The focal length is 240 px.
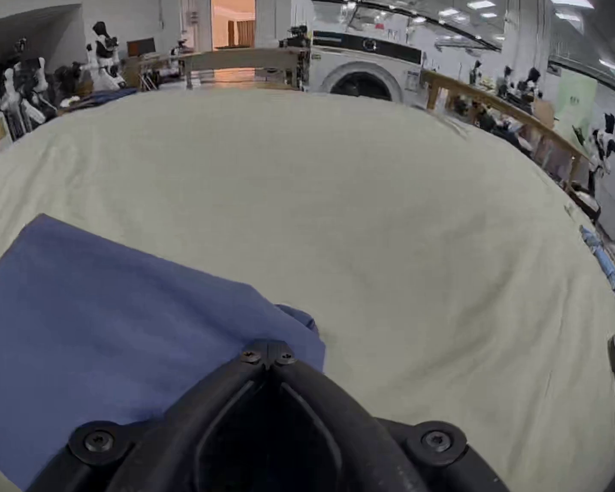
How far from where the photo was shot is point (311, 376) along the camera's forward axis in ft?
0.392

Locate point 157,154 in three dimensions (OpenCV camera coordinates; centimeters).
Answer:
(-21.1, -13.2, 28.7)

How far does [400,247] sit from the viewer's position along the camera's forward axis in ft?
0.671

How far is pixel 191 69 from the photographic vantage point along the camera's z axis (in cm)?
120.6

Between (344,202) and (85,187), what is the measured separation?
31.9 centimetres

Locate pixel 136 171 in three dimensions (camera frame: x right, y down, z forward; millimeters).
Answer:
(-217, -96, 249)

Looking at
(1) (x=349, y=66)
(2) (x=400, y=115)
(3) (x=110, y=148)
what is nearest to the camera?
(3) (x=110, y=148)

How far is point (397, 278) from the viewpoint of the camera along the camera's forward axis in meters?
0.180

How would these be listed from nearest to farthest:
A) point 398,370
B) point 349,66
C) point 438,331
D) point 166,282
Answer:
point 398,370 → point 438,331 → point 166,282 → point 349,66

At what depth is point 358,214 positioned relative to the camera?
0.230 metres

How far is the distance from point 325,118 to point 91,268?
48.9cm

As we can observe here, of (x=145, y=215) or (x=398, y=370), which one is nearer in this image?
(x=398, y=370)

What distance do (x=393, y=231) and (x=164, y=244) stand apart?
19.9 centimetres

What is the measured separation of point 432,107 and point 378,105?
744mm

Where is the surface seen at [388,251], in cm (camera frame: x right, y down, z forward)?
(6.8, 0.5, 19.9)

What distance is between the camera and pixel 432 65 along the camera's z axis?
965 mm

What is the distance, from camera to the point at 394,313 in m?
0.158

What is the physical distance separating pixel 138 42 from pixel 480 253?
5884 millimetres

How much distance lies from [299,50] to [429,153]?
3.679 feet

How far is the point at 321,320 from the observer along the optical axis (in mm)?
148

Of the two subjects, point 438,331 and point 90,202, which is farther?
point 90,202

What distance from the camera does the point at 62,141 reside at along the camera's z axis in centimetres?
33.0

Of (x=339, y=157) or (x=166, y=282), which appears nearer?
(x=166, y=282)
